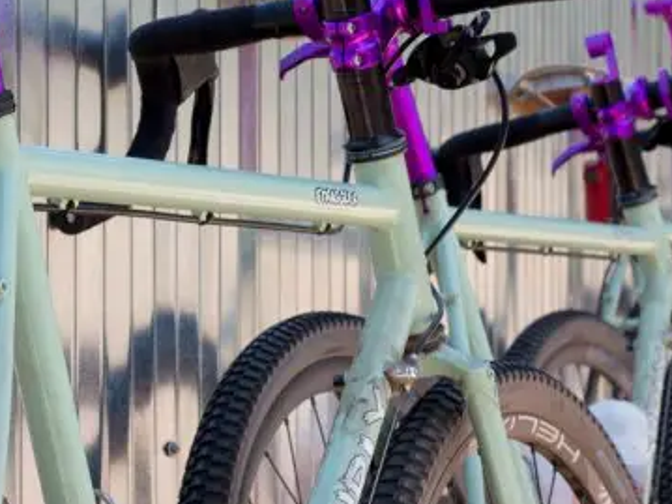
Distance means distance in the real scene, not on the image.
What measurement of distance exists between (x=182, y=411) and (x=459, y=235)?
58cm

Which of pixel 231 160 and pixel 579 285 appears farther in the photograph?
pixel 579 285

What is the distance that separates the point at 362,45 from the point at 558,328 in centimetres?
105

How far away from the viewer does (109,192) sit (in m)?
1.33

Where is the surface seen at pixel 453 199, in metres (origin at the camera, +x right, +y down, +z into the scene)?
(0.17, -0.08, 2.50)

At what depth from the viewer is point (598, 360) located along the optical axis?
106 inches

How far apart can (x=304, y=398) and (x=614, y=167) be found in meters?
0.84

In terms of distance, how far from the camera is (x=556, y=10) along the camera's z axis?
4.02 meters

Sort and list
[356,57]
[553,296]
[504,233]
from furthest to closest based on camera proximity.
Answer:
[553,296] → [504,233] → [356,57]

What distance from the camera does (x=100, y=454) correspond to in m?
2.21

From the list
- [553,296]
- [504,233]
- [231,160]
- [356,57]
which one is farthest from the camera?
[553,296]

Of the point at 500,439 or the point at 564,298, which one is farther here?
the point at 564,298

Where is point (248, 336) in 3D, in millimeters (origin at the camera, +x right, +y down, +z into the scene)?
(-131, 126, 2553)

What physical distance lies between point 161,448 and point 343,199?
0.85 meters

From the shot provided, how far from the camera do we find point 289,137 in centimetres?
266

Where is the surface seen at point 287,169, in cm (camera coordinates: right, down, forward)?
(-8, -13, 266)

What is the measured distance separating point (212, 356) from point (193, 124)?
2.27 feet

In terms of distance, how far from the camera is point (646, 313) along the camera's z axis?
2503mm

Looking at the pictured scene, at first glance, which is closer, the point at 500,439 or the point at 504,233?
the point at 500,439

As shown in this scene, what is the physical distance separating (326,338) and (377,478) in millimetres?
283

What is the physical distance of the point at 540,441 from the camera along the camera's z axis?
184 cm

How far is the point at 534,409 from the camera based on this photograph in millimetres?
1818

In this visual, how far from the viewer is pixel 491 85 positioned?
3.62 metres
